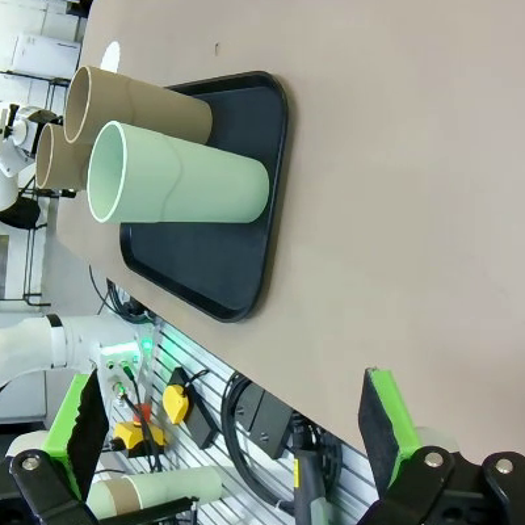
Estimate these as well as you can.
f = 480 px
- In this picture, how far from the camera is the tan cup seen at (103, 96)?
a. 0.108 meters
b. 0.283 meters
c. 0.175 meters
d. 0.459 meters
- d
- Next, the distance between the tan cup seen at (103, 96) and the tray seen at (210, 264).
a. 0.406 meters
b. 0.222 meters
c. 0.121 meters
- b
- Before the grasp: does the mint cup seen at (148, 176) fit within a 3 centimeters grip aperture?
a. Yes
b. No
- b
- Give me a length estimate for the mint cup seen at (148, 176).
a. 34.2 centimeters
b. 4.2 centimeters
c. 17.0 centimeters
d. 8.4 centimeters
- c
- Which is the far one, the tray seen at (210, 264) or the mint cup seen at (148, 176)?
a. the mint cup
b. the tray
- b
